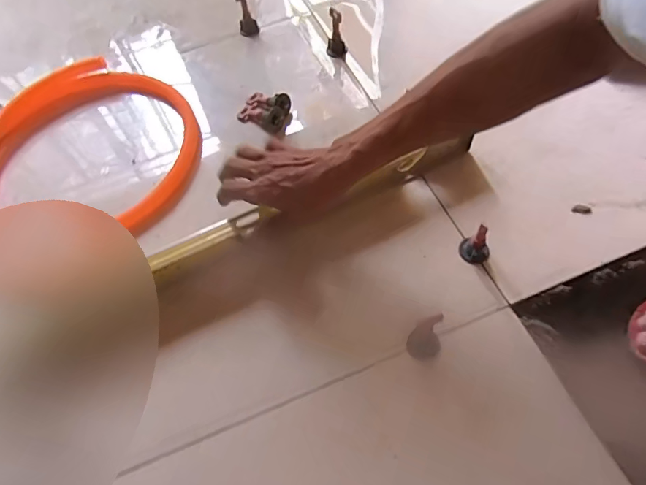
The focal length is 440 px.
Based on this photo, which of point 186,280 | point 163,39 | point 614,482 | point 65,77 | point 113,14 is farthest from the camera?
point 113,14

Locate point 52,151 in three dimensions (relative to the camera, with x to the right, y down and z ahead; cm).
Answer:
(-39.5, -13.3, 64.4)

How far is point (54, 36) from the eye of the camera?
2.694 feet

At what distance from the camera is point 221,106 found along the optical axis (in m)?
0.673

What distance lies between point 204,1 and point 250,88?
0.886 ft

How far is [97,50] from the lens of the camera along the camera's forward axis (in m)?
0.768

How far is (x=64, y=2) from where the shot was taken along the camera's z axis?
2.880ft

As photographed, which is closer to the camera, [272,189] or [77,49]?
[272,189]

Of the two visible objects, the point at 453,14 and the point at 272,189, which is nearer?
the point at 272,189

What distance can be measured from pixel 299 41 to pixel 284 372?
0.530 m

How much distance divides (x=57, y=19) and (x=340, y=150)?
786 mm

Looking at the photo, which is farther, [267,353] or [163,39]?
[163,39]

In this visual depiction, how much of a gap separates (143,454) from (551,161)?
55.2 cm

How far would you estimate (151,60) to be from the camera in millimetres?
742

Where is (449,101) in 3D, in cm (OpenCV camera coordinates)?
(9.6, -10.7, 33.5)

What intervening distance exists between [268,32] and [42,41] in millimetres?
426

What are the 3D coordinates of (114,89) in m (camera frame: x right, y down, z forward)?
(-0.325, -0.238, 0.685)

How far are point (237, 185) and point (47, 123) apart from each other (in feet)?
1.297

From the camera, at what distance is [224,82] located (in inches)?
27.67

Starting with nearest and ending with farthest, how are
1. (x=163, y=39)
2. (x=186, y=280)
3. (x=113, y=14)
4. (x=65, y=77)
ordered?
(x=186, y=280)
(x=65, y=77)
(x=163, y=39)
(x=113, y=14)

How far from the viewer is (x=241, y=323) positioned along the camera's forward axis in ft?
1.604

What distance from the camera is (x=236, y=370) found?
46.9 centimetres

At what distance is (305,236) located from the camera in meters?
0.531
